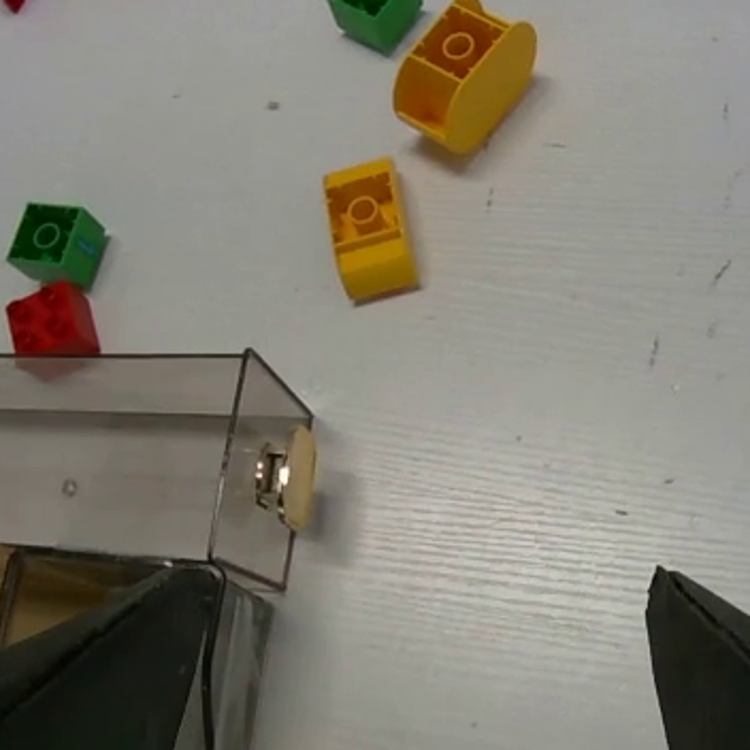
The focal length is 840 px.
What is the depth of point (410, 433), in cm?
35.2
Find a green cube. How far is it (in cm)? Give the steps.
Location: (376, 7)
Endpoints: (333, 13), (418, 13)
Span in pixels = 418 − 333 = 85 px
Physical span ≈ 4.1 cm
Distance = focal length × physical span / span in pixels = 840 × 4.1 / 85 = 40.5 cm
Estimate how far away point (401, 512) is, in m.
0.344
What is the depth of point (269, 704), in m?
0.333
